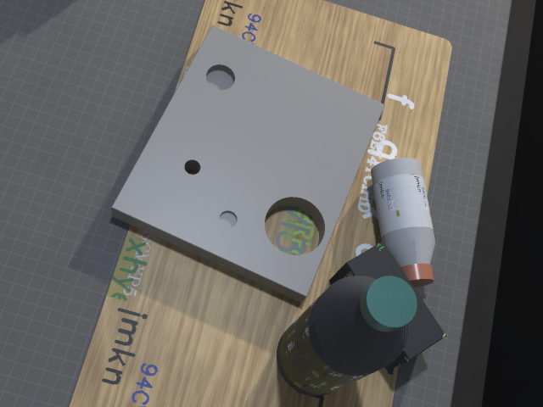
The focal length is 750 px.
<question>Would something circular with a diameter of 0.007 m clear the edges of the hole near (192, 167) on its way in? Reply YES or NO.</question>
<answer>YES.</answer>
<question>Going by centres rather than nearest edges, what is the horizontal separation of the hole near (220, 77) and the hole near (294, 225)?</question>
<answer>Around 0.149 m.</answer>
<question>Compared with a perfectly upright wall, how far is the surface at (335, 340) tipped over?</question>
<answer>Around 25 degrees.</answer>
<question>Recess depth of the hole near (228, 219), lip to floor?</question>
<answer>Around 0.003 m.</answer>
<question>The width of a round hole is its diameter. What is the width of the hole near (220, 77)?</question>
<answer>Around 0.026 m.</answer>
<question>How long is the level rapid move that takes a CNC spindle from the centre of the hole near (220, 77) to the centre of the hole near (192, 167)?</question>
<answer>Around 0.090 m.</answer>
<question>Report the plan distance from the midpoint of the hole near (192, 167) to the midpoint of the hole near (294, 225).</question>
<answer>Around 0.098 m.</answer>
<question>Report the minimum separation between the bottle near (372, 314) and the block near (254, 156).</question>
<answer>Around 0.014 m.</answer>
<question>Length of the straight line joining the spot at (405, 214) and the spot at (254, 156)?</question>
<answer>Around 0.135 m.</answer>
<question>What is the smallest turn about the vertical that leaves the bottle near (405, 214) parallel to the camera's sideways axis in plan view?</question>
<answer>Around 84 degrees.</answer>
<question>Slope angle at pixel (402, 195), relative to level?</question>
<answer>Around 18 degrees.</answer>
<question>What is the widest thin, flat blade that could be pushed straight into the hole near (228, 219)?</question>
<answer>Around 0.015 m.</answer>
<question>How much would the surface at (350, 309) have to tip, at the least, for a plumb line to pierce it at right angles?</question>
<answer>Around 65 degrees.</answer>
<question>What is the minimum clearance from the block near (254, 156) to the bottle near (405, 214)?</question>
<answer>Around 0.010 m.</answer>
